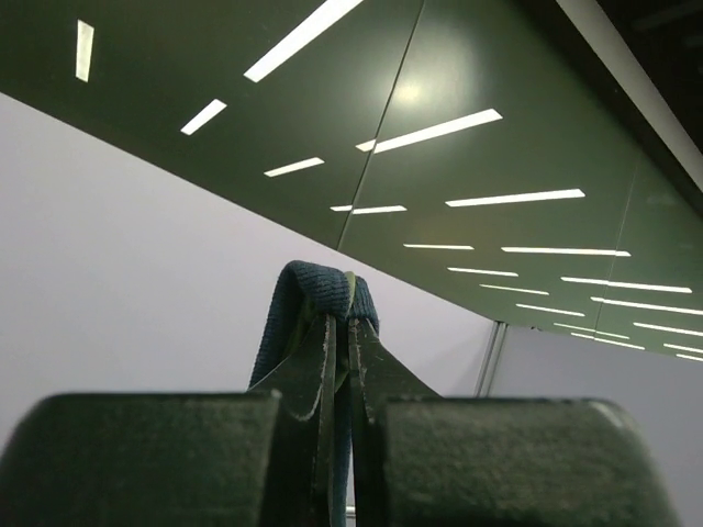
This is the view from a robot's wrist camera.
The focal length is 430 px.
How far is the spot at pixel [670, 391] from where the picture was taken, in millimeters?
Approximately 787 mm.
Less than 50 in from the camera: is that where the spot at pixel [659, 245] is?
no
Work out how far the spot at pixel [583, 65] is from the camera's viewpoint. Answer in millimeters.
About 1431 mm from the camera.
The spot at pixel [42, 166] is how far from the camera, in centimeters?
Its depth is about 60.6 cm.
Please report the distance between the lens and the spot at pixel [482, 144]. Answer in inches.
I'd say 50.3 in.
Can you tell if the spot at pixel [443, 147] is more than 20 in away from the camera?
yes
